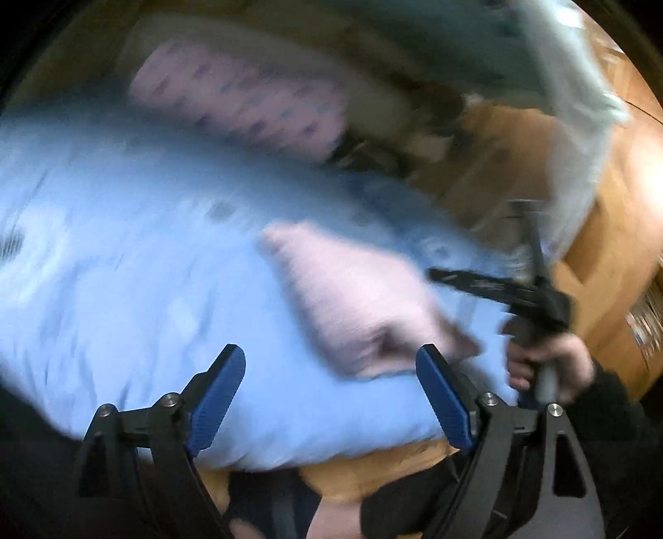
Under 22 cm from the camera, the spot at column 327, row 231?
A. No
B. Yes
A.
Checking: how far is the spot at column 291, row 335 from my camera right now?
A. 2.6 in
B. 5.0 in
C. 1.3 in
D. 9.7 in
D.
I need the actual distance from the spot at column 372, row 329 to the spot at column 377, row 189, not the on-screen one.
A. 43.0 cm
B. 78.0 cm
B.
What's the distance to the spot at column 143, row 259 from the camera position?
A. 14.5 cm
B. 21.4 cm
B.
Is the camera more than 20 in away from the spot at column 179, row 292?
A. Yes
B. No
B.
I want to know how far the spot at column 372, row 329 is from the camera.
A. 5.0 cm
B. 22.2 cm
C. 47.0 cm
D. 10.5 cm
B.
